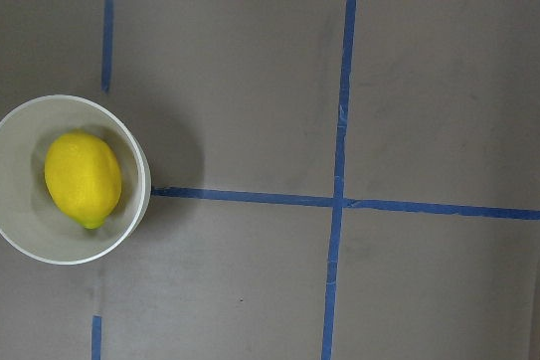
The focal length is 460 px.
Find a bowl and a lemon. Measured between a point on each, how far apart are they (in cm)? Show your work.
Bowl: pixel (25, 214), depth: about 44.3 cm
Lemon: pixel (83, 176), depth: about 42.3 cm
Difference in the image plane: about 7.4 cm
Depth difference = 44.3 - 42.3 = 2.0 cm
Distance = sqrt(difference in the image plane^2 + depth difference^2) = sqrt(7.4^2 + 2.0^2) = 7.7 cm
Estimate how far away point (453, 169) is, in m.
0.474
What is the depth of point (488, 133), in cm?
47.0
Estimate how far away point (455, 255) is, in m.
0.481
